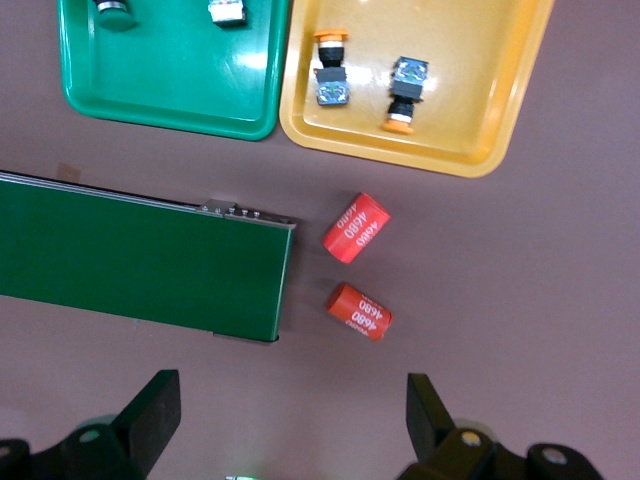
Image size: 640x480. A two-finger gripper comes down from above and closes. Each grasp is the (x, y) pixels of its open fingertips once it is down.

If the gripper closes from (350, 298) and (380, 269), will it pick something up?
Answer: No

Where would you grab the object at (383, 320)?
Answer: [[352, 331], [379, 288]]

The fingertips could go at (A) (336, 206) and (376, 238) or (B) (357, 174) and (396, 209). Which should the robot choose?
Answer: A

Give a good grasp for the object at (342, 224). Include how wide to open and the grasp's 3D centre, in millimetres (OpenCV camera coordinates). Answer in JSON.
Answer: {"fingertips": [[334, 209], [374, 241]], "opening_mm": 66, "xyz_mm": [41, -21, 496]}

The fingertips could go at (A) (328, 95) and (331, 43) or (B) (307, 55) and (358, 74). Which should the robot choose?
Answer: B

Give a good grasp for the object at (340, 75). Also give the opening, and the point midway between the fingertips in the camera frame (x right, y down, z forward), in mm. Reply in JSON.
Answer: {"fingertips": [[306, 70], [354, 68]], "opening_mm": 56, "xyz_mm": [9, -198, 445]}

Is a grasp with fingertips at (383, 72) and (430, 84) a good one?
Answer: Yes

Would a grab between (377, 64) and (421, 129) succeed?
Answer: Yes

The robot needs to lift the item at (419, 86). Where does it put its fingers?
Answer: [[379, 92], [429, 100]]

